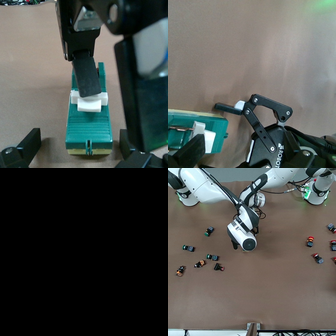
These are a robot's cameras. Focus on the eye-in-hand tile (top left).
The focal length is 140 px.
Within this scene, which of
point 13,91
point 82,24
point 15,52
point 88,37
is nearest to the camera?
point 82,24

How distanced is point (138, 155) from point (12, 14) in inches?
23.05

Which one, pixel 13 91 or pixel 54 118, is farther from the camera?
pixel 13 91

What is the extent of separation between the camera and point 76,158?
0.133 meters

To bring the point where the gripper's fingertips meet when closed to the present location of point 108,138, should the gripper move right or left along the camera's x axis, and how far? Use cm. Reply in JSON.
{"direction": "right", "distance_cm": 2.7}

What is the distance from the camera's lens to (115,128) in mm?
157

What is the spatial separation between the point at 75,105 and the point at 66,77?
0.302 feet

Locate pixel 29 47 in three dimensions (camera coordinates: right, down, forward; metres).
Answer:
(-0.124, -0.083, 0.310)

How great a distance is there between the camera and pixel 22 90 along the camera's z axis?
20.8 cm

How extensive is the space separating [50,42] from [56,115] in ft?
0.687

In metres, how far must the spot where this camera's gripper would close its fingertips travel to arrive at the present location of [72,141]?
0.047

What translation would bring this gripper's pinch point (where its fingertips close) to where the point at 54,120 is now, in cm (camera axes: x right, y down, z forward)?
(-3.1, -1.9, 0.2)

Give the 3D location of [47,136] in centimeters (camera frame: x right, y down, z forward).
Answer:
(-4.0, 5.8, 15.2)

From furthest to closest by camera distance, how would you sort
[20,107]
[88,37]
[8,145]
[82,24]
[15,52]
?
[15,52] → [20,107] → [8,145] → [88,37] → [82,24]

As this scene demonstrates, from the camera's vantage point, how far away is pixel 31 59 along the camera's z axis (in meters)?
0.273

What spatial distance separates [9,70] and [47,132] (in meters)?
0.151

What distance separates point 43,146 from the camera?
143mm

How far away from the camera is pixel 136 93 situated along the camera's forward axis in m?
0.060

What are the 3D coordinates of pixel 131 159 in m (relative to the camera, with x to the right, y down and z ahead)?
(0.033, 0.053, 0.092)

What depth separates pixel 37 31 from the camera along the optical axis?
14.86 inches

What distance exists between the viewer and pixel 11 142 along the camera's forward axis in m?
0.148

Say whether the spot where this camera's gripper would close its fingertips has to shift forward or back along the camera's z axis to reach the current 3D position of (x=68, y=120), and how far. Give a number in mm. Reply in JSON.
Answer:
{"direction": "back", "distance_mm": 31}

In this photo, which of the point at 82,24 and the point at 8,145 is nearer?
the point at 82,24

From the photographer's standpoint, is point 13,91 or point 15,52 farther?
point 15,52

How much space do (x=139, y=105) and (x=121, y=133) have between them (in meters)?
0.090

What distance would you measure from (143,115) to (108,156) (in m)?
0.093

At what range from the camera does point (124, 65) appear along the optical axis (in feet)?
0.199
